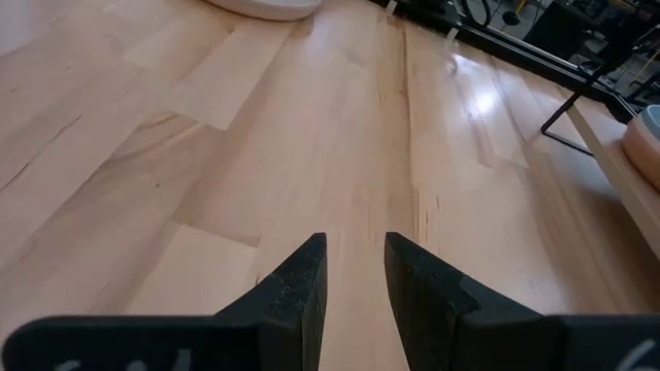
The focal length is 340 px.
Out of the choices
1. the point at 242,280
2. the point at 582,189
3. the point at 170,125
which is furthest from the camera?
the point at 582,189

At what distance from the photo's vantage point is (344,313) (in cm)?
17.0

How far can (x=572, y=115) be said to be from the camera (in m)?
0.37

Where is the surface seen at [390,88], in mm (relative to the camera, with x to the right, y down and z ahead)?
(64, -102, 345)

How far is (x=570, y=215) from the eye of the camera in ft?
0.99

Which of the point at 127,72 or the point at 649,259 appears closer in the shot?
the point at 127,72

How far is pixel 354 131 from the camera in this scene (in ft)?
0.89

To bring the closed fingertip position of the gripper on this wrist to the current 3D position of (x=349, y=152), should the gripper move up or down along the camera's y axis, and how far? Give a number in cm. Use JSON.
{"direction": "up", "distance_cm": 4.5}

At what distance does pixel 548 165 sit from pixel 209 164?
343mm

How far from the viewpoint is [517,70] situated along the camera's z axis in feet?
1.77

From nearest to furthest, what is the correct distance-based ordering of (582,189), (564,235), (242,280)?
(242,280) → (564,235) → (582,189)

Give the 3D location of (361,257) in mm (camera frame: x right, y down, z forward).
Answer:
(19, 41, 195)

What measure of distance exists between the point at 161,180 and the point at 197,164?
0.02 metres

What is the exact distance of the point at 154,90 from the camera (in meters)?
0.22

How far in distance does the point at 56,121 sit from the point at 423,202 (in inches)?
9.21

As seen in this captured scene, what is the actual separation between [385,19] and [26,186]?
1.526 feet

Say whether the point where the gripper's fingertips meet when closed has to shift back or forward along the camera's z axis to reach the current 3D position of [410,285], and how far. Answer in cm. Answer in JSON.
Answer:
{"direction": "back", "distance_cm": 2.8}

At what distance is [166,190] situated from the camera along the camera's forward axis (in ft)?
0.59

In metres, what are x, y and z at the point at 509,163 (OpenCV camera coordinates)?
(0.178, -0.023, 0.327)

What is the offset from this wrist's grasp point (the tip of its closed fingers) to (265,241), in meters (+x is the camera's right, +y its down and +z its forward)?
(-0.044, 0.011, 0.070)

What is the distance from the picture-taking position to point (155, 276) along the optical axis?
15.1 cm

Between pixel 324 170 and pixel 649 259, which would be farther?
pixel 649 259

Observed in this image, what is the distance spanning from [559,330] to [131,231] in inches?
6.82

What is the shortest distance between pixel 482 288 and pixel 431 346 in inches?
0.64

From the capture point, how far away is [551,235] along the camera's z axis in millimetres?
271

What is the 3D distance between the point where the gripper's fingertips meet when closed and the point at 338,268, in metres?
0.08
